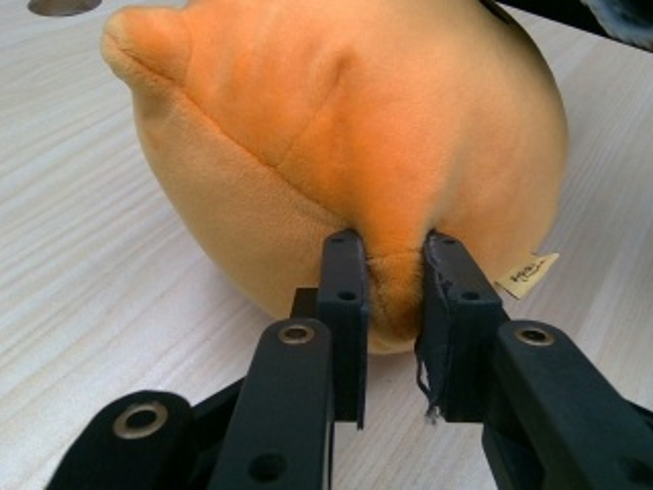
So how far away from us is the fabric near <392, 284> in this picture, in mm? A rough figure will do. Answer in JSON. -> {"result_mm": 94}
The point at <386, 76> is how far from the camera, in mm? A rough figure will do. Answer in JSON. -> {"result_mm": 104}
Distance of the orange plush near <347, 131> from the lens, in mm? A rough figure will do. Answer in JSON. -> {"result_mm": 106}
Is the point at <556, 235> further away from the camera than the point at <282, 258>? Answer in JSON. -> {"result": true}
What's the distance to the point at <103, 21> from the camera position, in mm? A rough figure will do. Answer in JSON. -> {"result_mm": 321}
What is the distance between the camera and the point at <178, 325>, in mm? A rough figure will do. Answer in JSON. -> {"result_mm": 165}
